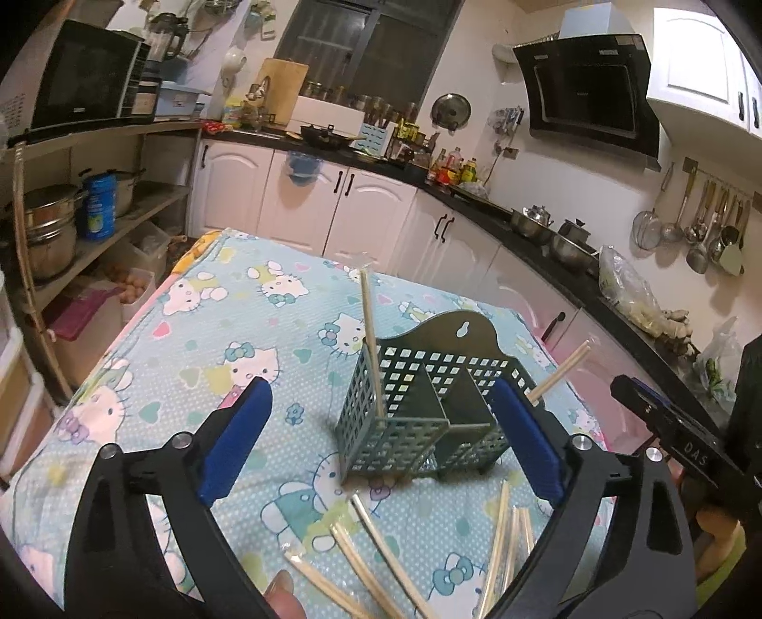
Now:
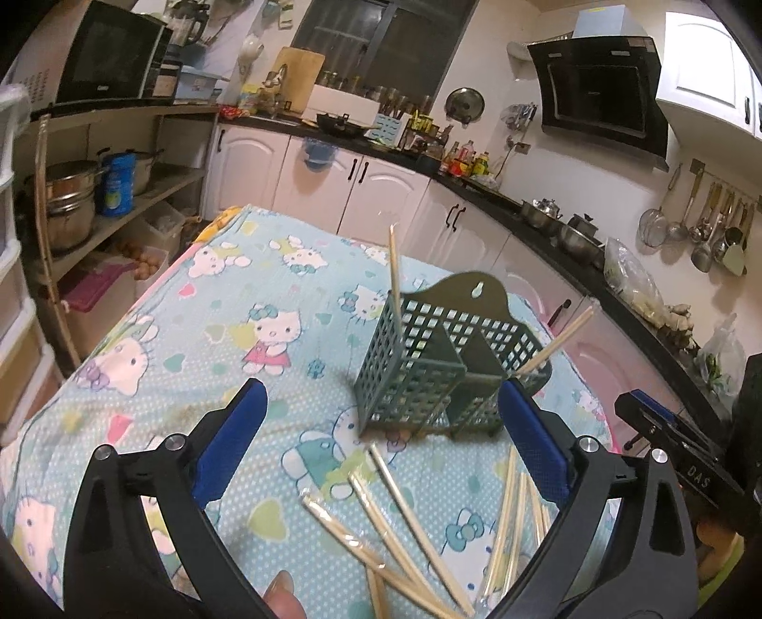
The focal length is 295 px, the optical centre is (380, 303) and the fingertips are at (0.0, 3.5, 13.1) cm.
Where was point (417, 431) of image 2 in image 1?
[402, 476]
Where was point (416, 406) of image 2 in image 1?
[399, 456]
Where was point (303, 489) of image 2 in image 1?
[284, 544]
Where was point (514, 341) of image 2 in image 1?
[504, 377]
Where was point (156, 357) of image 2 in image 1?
[133, 406]
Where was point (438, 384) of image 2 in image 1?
[421, 436]
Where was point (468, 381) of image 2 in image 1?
[453, 431]
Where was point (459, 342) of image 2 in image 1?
[444, 382]
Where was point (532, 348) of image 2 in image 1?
[524, 385]
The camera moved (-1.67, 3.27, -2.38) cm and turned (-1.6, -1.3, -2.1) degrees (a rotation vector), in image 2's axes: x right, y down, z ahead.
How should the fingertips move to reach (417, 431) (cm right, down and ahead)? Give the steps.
In image 1: (402, 476)
Lens distortion: too large to triangulate
Estimated depth ≈ 28.1 cm
Right of the camera ≈ 3.9 cm
Down from the camera ≈ 13.1 cm
Offset = (right, down, depth) - fingertips = (3.9, 13.1, 28.1) - (0.0, 3.5, 13.1) = (3.9, 9.6, 15.0) cm
Would closing now pinch that exact spot? no
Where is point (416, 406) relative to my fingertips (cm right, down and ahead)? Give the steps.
In image 1: (399, 456)
Lens distortion: too large to triangulate
Estimated depth ≈ 25.8 cm
Right of the camera ≈ 3.4 cm
Down from the camera ≈ 9.5 cm
Offset = (right, down, depth) - fingertips = (3.4, 9.5, 25.8) - (0.0, 3.5, 13.1) = (3.4, 6.0, 12.7) cm
Would closing now pinch that exact spot? no
